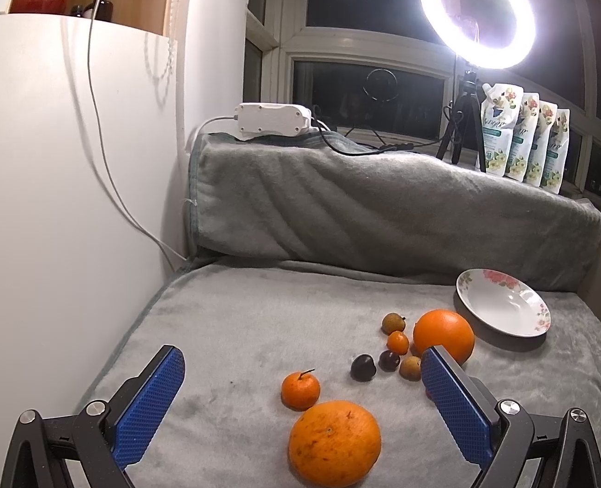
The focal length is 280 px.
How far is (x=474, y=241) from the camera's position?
0.397 meters

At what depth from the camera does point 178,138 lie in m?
0.410

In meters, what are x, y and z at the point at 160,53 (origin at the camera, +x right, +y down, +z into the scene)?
(-0.199, -0.279, 0.304)

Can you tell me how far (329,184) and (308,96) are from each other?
87.0cm

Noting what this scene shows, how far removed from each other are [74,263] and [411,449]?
37.0cm

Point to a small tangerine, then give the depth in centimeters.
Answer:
(300, 389), 23.2 centimeters

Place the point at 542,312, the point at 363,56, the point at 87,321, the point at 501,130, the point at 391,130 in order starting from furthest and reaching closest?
the point at 391,130 > the point at 363,56 > the point at 501,130 > the point at 542,312 > the point at 87,321

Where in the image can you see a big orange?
(334, 443)

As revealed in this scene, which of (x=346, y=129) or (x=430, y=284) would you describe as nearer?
(x=430, y=284)

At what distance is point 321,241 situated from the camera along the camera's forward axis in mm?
439

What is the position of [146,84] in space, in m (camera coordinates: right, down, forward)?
(-0.205, -0.219, 0.297)

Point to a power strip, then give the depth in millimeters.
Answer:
(272, 121), 421 millimeters

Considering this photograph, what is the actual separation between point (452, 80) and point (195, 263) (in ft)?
3.826

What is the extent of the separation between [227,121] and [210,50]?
160 mm

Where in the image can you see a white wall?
[32,190]

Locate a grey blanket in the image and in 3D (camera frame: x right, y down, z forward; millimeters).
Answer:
[239, 328], at (-75, 103, 332)

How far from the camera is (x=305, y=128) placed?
0.408 m

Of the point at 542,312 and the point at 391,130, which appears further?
the point at 391,130

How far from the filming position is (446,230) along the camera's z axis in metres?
0.392

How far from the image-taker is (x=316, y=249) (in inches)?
17.66

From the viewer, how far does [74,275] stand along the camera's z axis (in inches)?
8.71

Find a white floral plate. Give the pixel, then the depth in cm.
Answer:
(502, 303), 37.8 cm

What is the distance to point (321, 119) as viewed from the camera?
1126mm
